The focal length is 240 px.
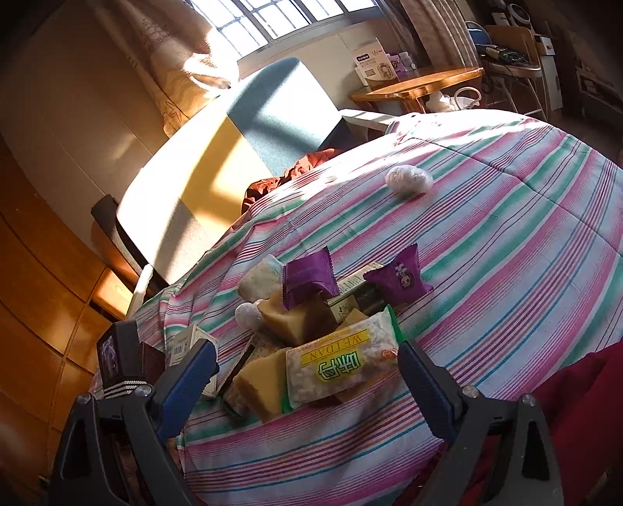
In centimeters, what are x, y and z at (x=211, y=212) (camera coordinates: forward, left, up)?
(95.7, 41.0, 25.6)

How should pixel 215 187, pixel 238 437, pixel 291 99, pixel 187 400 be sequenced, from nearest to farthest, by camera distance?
pixel 187 400 → pixel 238 437 → pixel 291 99 → pixel 215 187

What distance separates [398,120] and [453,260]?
520 millimetres

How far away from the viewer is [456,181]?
293mm

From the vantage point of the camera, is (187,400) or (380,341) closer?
(187,400)

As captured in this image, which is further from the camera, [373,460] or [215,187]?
[215,187]

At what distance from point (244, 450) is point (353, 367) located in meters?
0.172

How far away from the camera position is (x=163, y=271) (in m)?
1.077

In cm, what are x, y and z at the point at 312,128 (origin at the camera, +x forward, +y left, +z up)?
(84.4, -2.4, 57.9)

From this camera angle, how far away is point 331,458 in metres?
0.166

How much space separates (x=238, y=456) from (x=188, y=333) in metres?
0.184

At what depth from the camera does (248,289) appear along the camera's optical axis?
0.330 m

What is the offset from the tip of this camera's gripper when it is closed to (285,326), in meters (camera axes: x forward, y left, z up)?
(0.114, 0.022, -0.020)

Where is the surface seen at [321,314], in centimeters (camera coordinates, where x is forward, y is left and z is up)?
(25.0, -1.7, -4.5)

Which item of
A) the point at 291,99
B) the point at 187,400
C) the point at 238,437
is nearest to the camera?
the point at 187,400

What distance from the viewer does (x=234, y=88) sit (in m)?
0.749

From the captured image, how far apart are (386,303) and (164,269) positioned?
3.805 ft

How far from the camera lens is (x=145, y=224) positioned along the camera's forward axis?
3.118ft

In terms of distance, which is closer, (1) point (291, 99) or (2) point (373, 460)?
(2) point (373, 460)

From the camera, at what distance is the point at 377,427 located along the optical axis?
0.165 m

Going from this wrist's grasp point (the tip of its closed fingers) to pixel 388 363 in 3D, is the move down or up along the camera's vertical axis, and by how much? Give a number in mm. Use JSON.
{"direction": "down", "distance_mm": 30}

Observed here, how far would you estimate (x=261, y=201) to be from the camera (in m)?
0.498

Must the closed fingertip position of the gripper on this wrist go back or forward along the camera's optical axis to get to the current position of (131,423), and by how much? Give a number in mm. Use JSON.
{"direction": "back", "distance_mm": 79}

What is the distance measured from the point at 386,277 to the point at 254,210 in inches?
14.48

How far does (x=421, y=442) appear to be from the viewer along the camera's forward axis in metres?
0.138

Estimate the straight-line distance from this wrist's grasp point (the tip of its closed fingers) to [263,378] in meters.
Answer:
0.097

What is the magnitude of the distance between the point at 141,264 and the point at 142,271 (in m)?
0.113
